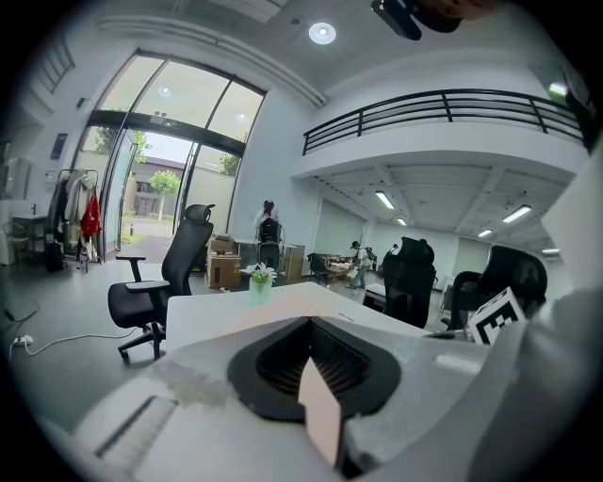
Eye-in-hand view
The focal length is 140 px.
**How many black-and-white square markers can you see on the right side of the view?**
Just one.

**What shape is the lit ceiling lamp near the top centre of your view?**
It is round.

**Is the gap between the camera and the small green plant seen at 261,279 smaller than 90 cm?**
Yep

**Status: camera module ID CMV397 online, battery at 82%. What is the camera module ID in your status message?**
The camera module ID is CMV397.

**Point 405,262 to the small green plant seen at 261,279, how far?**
About 83 cm

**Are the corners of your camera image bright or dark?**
The corners of the image are dark.

